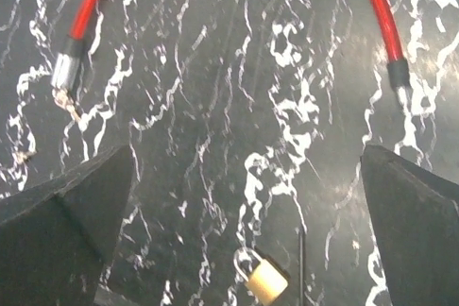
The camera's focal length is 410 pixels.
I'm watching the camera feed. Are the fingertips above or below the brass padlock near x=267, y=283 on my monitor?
Above
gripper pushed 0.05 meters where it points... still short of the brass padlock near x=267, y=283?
Nope
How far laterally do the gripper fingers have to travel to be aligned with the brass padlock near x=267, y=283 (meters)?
0.023 meters right
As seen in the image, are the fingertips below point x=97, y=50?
Yep
